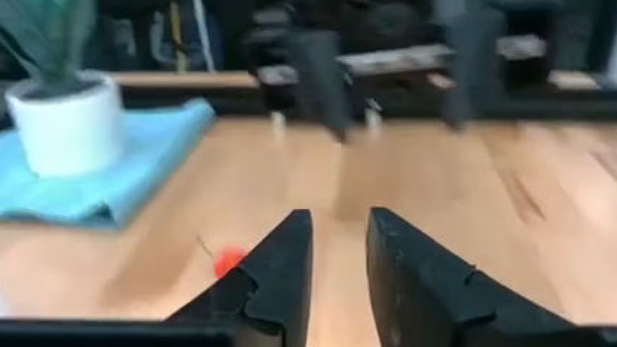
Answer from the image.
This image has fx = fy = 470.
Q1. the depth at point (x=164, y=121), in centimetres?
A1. 51.3 centimetres

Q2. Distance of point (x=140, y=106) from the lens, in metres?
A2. 0.585 metres

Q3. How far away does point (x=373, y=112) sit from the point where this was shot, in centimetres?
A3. 51.6 centimetres

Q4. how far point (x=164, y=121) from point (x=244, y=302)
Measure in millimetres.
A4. 479 millimetres

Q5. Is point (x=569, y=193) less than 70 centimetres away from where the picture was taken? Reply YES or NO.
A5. YES

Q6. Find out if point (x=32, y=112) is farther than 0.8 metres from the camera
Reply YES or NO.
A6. NO

